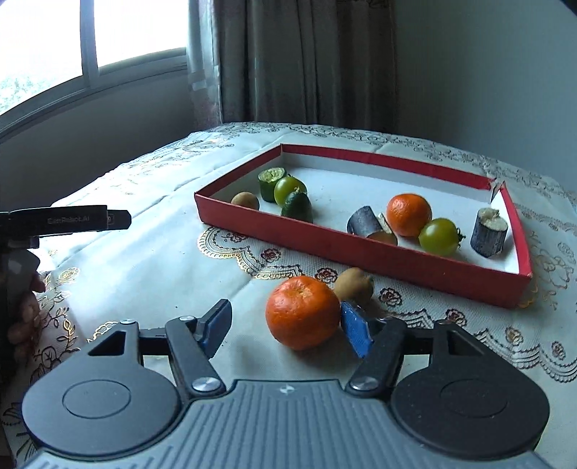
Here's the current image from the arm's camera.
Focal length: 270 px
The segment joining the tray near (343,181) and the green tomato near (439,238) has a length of 169 millimeters.
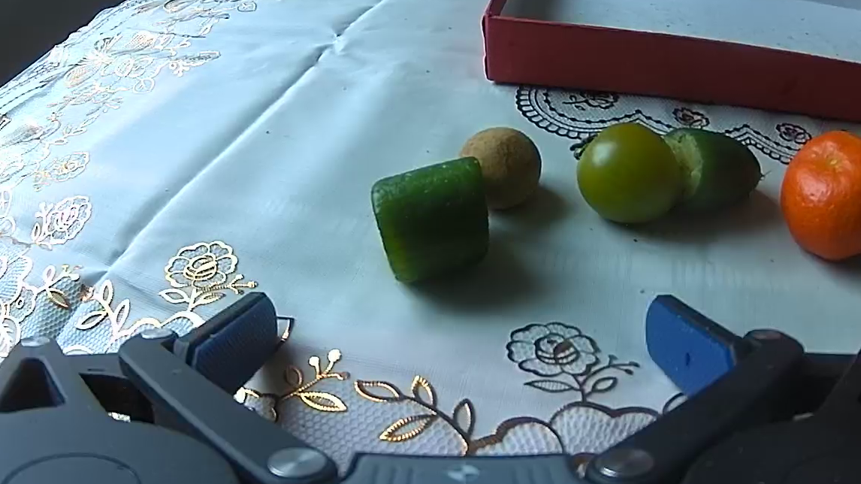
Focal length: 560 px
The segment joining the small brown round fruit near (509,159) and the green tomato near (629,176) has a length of 41 millimeters.
